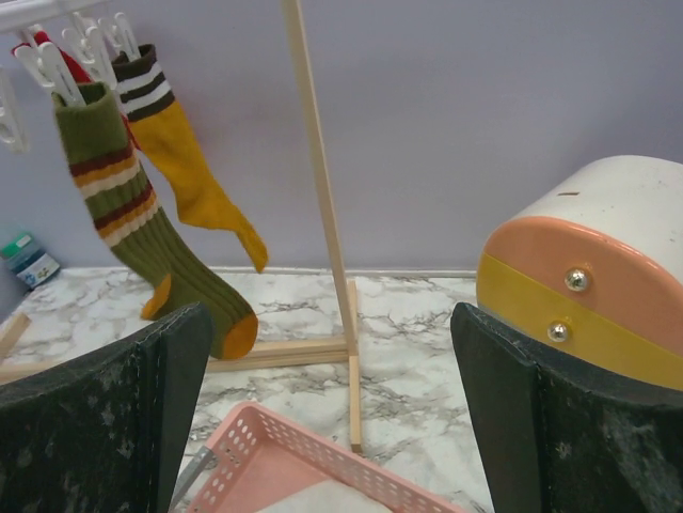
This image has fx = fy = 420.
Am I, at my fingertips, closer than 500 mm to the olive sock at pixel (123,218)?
Yes
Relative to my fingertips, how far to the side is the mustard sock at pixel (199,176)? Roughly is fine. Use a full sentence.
Lining my fingers up with the mustard sock at pixel (199,176) takes a sideways move of 164 mm left.
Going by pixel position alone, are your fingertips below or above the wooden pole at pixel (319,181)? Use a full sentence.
The fingertips appear below the wooden pole at pixel (319,181) in the image.
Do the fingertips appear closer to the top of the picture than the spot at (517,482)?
Yes.
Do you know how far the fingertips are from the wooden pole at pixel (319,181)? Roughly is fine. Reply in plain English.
Straight-line range from the fingertips to the wooden pole at pixel (319,181): 261 mm.
